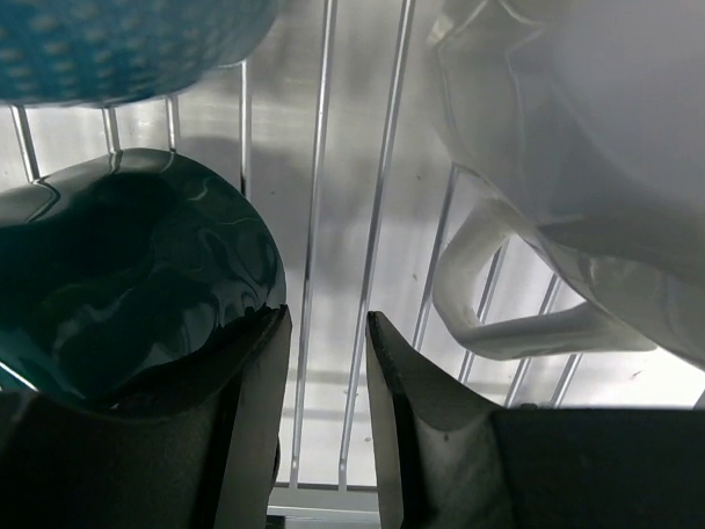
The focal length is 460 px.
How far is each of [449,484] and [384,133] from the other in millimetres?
162

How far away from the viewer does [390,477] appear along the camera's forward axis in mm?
83

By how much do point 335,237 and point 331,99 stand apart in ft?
0.204

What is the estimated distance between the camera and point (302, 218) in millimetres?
209

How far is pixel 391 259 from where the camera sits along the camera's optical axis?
0.725ft

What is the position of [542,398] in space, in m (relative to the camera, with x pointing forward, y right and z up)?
(0.269, 0.112, -0.079)

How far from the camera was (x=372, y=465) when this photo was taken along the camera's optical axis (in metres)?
0.293

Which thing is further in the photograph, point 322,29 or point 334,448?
point 334,448

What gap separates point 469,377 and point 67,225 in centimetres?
22.0

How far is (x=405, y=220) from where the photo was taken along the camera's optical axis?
0.694ft

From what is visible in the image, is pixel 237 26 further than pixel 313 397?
No

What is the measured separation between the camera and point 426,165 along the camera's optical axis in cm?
19.9

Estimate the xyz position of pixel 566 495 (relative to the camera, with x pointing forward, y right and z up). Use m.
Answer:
(0.030, 0.014, -0.016)

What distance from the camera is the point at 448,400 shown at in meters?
0.077

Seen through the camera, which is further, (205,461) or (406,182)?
(406,182)

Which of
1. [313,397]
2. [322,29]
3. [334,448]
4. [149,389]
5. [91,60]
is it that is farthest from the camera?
[334,448]

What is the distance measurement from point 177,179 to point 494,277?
0.161m

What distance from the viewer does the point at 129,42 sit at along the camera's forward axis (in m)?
0.067

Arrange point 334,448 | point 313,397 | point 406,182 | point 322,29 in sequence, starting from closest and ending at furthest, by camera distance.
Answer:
point 322,29 → point 406,182 → point 313,397 → point 334,448

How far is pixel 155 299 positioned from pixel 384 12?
0.449ft

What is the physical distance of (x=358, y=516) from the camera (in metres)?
0.206

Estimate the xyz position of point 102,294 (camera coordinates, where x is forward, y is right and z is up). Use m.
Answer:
(0.091, -0.051, -0.006)

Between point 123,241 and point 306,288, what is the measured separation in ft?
0.430
